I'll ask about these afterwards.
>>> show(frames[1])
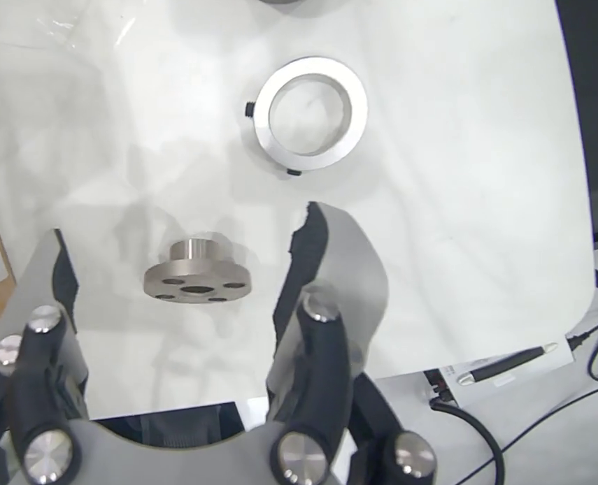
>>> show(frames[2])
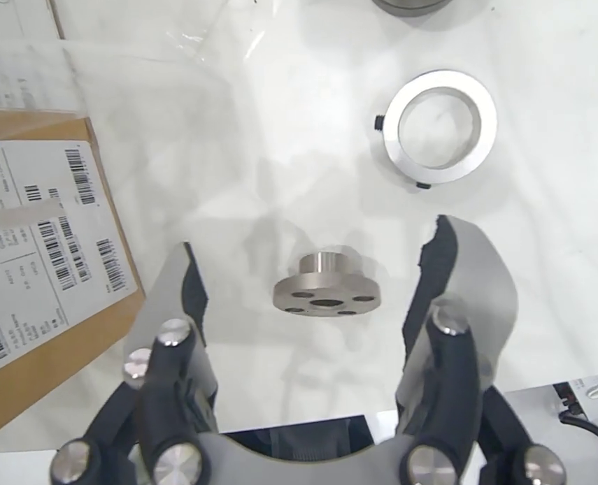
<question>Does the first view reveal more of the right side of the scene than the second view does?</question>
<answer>Yes.</answer>
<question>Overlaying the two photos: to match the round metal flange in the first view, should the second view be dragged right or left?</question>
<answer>Left.</answer>
